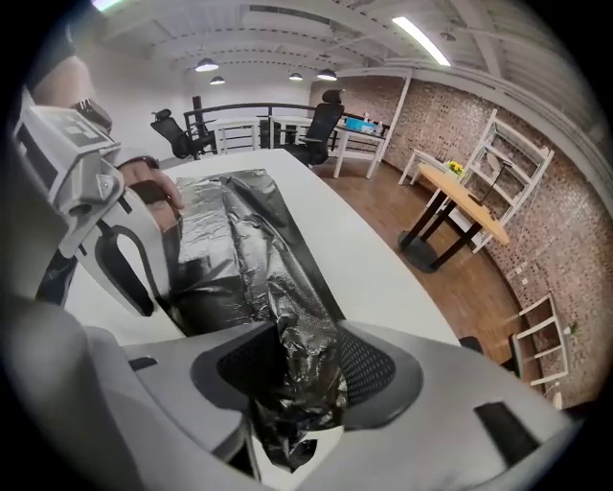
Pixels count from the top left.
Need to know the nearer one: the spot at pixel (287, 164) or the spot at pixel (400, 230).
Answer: That's the spot at pixel (287, 164).
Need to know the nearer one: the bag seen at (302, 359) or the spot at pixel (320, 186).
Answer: That's the bag seen at (302, 359).
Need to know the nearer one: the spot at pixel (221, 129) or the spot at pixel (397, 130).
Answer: That's the spot at pixel (221, 129).
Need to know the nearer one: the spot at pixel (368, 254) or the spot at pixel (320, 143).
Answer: That's the spot at pixel (368, 254).
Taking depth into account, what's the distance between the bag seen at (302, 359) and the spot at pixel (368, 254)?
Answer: Approximately 157 mm.
